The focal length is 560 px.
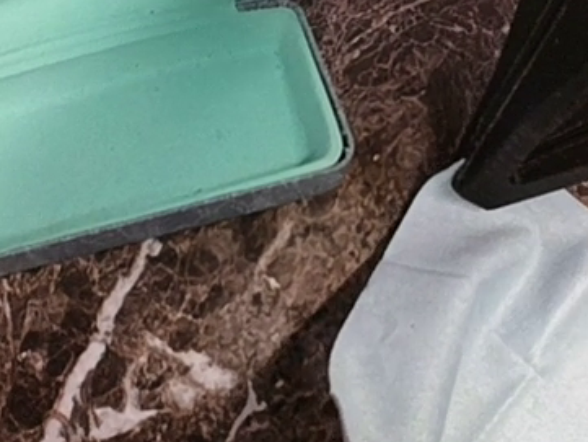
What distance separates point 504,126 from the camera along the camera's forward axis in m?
0.130

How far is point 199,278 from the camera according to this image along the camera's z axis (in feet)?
0.521

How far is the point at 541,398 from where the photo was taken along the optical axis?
0.145m

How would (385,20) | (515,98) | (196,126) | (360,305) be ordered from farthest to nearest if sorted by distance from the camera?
1. (385,20)
2. (196,126)
3. (360,305)
4. (515,98)

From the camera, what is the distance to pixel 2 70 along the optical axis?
16.2 centimetres

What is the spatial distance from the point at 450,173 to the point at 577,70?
64 millimetres

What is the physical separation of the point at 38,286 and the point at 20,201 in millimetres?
28

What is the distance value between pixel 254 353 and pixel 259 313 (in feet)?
0.037

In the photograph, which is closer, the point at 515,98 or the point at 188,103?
the point at 515,98

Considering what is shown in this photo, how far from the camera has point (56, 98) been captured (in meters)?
0.175

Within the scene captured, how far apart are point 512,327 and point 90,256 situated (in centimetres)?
12.5

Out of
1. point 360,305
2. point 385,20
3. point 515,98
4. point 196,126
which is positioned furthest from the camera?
point 385,20

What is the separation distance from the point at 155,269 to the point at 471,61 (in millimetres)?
129

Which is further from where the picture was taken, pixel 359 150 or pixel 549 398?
pixel 359 150

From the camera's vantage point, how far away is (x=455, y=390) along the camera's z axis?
145 mm

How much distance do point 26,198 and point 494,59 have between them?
0.167 m

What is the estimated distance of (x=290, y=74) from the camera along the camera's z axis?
6.93 inches

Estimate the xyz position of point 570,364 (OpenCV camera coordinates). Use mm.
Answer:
(81, 44, 148)

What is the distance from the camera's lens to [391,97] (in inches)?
7.13

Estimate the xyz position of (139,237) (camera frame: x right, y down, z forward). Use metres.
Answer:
(-0.044, 0.005, 0.155)

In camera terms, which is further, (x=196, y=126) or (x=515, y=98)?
(x=196, y=126)

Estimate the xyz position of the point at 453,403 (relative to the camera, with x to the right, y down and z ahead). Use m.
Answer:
(0.043, 0.051, 0.144)

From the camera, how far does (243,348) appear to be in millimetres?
152
